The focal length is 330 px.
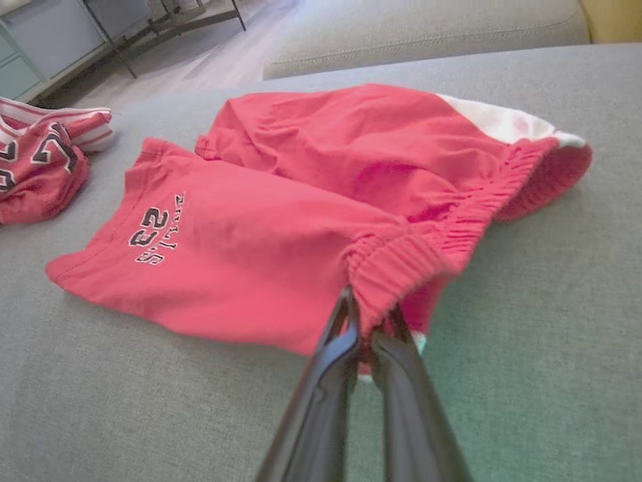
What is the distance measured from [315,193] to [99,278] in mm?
181

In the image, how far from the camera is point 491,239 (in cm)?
17.8

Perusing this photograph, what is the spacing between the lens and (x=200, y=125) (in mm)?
397

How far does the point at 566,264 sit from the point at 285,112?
22.1 centimetres

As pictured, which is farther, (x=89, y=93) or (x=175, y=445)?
(x=89, y=93)

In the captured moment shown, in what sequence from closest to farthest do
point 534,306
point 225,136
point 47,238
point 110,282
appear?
1. point 534,306
2. point 110,282
3. point 225,136
4. point 47,238

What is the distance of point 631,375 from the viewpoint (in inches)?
4.67

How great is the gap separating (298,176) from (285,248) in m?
0.077

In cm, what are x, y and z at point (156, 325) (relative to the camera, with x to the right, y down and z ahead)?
(-10.7, 5.5, 22.5)

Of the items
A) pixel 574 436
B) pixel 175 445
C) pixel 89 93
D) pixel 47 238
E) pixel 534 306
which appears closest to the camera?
pixel 574 436

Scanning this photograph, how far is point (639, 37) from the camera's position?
0.391 metres

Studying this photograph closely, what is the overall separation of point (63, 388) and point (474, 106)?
1.081 feet

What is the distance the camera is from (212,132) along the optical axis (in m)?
0.320

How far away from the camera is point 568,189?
17.5 cm

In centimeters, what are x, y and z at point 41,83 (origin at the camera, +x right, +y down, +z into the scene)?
(-150.3, -84.7, 195.9)

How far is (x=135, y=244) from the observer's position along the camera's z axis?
0.260m

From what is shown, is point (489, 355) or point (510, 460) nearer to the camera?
point (510, 460)

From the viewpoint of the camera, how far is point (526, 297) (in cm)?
15.2

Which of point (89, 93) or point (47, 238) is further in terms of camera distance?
point (89, 93)

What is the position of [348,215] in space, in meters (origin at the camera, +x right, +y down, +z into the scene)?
(0.012, -0.011, 0.146)

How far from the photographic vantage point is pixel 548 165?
0.578 feet

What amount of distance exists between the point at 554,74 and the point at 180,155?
0.330m
